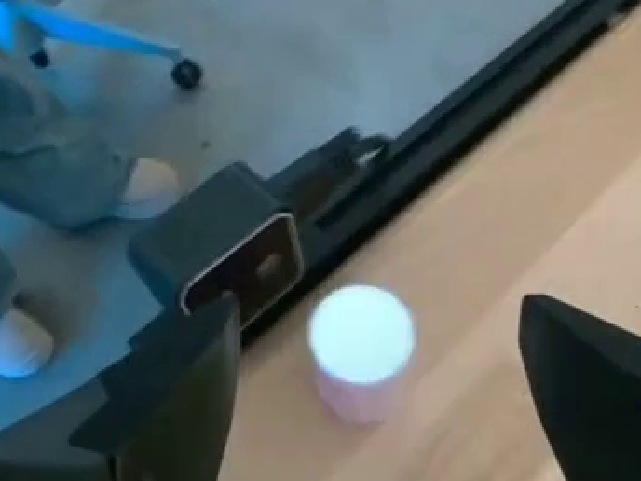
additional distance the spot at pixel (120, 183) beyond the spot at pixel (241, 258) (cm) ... 95.7
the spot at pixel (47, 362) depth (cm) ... 107.6
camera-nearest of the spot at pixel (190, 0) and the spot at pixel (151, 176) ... spot at pixel (151, 176)
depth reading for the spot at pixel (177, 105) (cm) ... 133.6
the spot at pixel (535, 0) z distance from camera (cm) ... 145.4
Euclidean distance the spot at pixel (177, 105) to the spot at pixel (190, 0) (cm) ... 33.1
